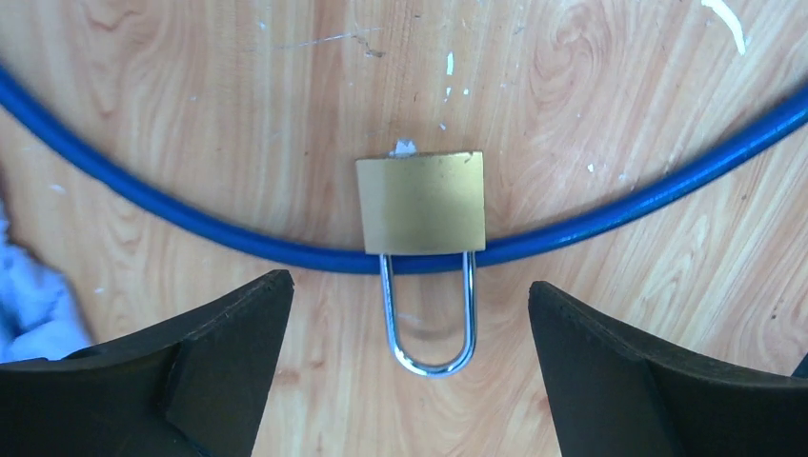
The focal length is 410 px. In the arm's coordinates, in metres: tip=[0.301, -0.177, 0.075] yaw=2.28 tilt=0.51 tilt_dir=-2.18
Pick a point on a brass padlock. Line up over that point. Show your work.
Brass padlock: pixel (422, 192)
Spot straight below the gripper: (423, 239)
Gap right in the image: about -0.002 m
Gap up in the image: about 0.021 m
Image right, in the arm's axes = (cos(yaw), sin(yaw)) = (cos(2.28), sin(2.28)) = (-0.651, 0.759)
Image up, in the arm's axes = (-sin(yaw), cos(yaw)) = (-0.759, -0.651)
Move = gap right * image right + gap up * image up = -0.002 * (-0.651, 0.759) + 0.021 * (-0.759, -0.651) = (-0.015, -0.015) m
Target = tip + move = (0.301, -0.177) + (-0.015, -0.015) = (0.286, -0.192) m
Distance to move = sqrt((-0.015)^2 + (-0.015)^2) = 0.021 m
Lined up already (within 0.02 m)? 0.021 >= 0.02, so no
